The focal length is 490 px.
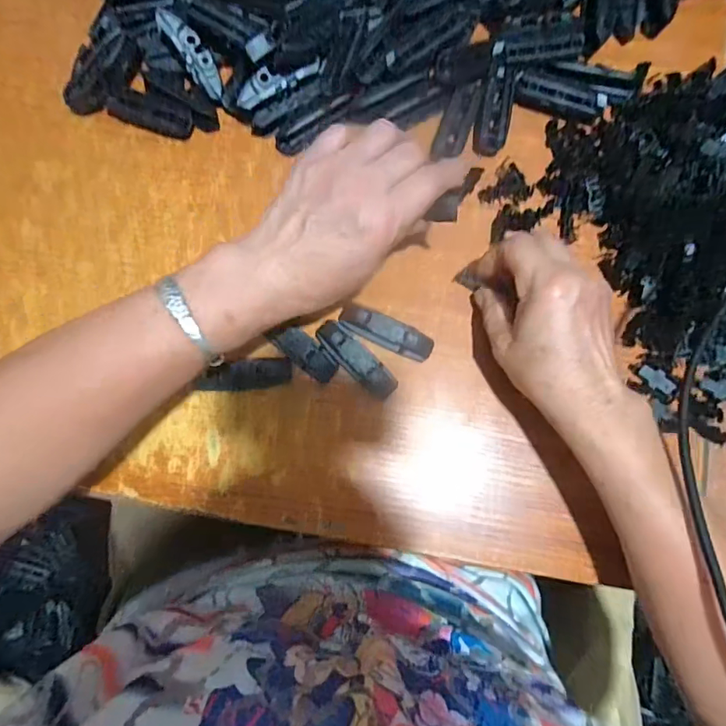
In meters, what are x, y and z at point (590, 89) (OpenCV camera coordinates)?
(0.180, -0.217, 0.388)

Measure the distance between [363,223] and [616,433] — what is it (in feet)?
0.627

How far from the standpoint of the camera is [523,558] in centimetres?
34.8

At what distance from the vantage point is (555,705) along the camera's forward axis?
26.7 cm

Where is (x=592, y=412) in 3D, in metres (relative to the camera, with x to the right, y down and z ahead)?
(0.135, 0.029, 0.289)

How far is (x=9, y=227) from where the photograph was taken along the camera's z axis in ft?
1.294

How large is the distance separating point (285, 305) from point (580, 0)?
364 millimetres

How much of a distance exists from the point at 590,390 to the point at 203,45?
382 mm

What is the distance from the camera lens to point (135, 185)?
1.304 ft

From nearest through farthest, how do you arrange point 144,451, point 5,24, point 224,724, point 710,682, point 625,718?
point 224,724 → point 710,682 → point 144,451 → point 5,24 → point 625,718

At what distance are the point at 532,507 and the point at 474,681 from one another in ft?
0.421

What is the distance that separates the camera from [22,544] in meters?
0.759

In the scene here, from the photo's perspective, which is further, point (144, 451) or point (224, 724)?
point (144, 451)

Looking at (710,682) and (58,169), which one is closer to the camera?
(710,682)

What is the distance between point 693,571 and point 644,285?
0.197 metres

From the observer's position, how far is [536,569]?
347mm

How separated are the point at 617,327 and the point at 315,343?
0.230 metres

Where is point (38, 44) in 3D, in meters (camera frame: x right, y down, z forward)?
(-0.277, -0.272, 0.418)

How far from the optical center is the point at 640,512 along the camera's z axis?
0.280 m

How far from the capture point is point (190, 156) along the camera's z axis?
0.403 meters

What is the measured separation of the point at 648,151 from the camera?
0.360 metres

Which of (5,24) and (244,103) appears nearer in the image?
(244,103)

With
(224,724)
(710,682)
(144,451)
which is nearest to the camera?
(224,724)
